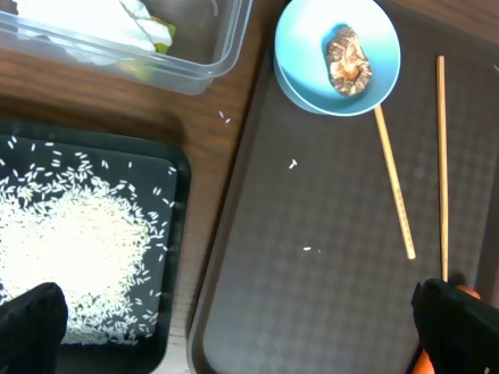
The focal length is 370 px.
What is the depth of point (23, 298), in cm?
8.0
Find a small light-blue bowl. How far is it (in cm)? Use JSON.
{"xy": [313, 68], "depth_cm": 36.8}
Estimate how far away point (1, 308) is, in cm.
7.5
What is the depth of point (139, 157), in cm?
33.0
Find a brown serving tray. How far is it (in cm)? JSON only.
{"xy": [330, 296], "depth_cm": 35.7}
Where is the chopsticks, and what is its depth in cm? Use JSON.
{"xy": [441, 158], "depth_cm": 39.2}
